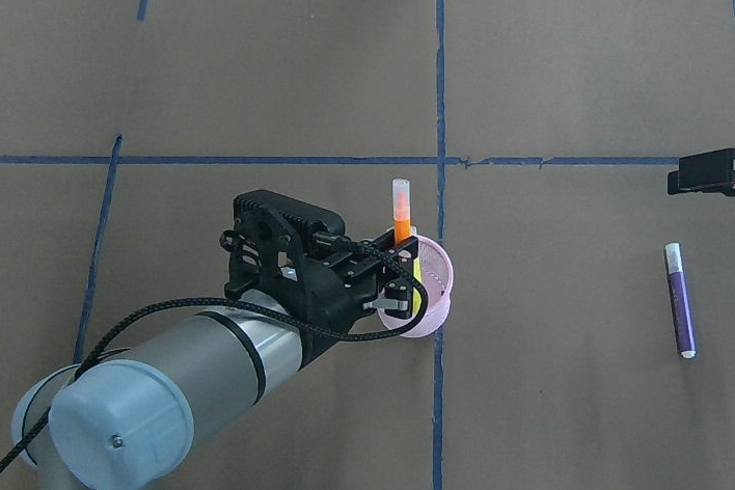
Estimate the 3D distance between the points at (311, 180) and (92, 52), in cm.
34.6
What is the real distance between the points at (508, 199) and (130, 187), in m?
0.461
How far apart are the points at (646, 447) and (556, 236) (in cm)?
25.7
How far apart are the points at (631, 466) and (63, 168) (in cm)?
75.3
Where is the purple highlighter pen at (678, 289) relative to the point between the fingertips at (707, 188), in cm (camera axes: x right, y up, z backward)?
1.2, -10.5, -13.1
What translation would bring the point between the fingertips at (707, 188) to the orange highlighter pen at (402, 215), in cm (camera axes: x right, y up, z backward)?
-29.3, -2.8, 3.5
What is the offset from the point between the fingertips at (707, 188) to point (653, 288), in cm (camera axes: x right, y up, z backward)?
-1.4, -10.4, -14.3
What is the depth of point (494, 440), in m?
0.780
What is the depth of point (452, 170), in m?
0.895
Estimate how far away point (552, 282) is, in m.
0.846
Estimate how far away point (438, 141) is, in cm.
90.7
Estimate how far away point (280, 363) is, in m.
0.504
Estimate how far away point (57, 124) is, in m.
0.907
